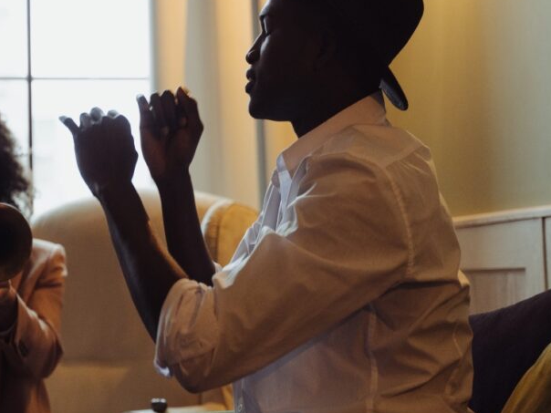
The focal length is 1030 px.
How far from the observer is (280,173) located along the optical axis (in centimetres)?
151

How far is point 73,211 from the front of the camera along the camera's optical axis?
294 cm

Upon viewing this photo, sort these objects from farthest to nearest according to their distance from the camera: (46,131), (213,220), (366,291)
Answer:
1. (46,131)
2. (213,220)
3. (366,291)

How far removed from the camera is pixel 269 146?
332cm

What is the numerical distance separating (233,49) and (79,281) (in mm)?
957

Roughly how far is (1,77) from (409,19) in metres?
2.39

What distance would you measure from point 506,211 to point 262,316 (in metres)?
1.29

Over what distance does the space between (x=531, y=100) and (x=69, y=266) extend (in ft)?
4.37

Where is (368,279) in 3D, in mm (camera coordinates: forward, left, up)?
(1261, -111, -88)

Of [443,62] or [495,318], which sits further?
[443,62]

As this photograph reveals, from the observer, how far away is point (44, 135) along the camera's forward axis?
11.6 ft

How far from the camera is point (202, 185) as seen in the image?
337cm

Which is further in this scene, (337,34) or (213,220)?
(213,220)

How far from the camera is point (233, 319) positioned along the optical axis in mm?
1224

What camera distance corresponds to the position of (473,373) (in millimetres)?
1498

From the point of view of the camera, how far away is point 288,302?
1.23m

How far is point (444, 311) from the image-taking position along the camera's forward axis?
1.37 m

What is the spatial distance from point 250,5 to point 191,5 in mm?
196

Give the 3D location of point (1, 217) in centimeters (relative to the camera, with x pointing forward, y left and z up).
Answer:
(190, 51, -2)

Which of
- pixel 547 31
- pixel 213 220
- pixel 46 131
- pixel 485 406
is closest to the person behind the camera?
pixel 485 406

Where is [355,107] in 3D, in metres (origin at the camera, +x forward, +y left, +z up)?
(1.45, -0.11, 0.14)

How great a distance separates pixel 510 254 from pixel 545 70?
1.38 feet

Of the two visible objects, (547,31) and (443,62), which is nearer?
(547,31)
